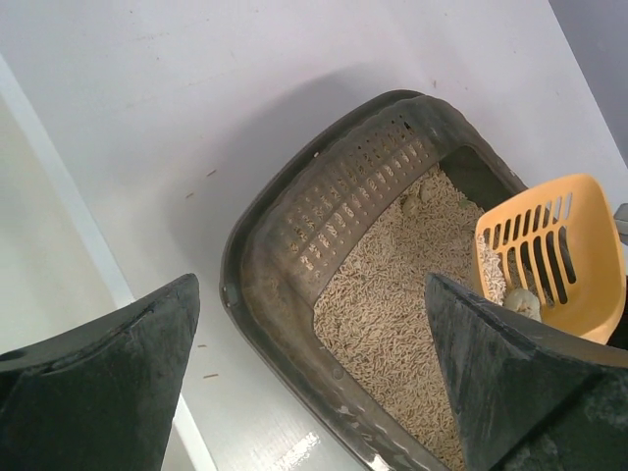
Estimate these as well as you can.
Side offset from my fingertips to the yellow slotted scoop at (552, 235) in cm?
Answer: 16.6 cm to the right
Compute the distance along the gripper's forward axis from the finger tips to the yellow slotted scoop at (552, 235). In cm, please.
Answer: around 8.6 cm
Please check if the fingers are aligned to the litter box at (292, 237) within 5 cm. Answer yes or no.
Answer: no
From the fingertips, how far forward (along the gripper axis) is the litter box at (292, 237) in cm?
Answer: around 7.7 cm
